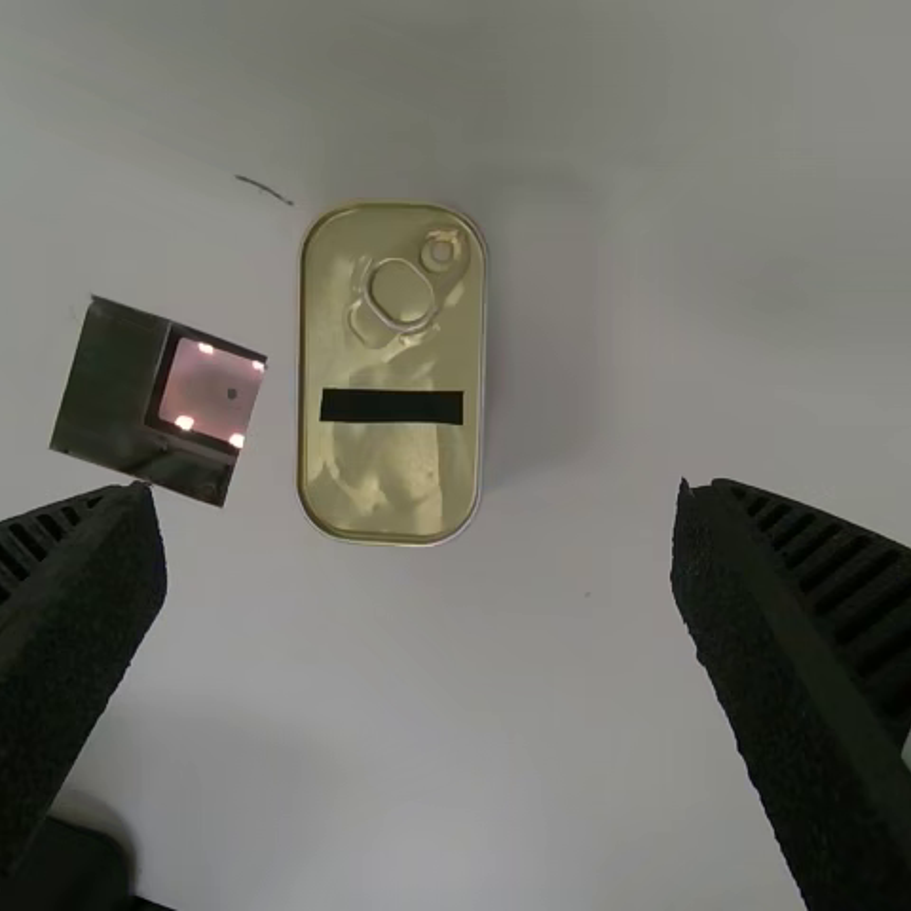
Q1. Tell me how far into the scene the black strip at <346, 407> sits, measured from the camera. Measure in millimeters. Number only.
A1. 221

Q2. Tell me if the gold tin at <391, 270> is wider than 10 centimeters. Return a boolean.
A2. False

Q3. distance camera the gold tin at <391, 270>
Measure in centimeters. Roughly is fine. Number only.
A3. 22

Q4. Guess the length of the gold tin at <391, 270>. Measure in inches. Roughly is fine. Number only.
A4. 4

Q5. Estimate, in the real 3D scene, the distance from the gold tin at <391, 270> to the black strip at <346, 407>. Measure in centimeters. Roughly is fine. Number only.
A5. 4

